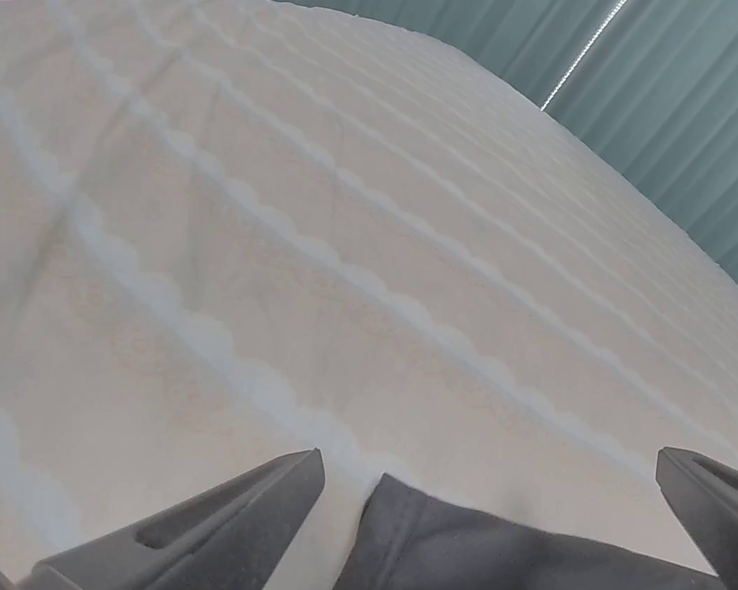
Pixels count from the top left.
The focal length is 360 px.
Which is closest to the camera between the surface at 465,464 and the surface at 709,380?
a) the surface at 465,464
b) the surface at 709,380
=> a
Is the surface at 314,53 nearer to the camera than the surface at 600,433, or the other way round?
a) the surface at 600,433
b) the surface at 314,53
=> a
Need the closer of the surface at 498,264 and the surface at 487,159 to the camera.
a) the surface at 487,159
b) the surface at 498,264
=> b
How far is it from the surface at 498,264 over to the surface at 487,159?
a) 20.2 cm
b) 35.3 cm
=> a
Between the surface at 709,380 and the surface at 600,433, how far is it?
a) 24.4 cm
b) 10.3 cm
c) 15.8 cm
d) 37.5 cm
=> a
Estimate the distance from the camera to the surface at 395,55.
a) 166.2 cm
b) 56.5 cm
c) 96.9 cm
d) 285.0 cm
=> b
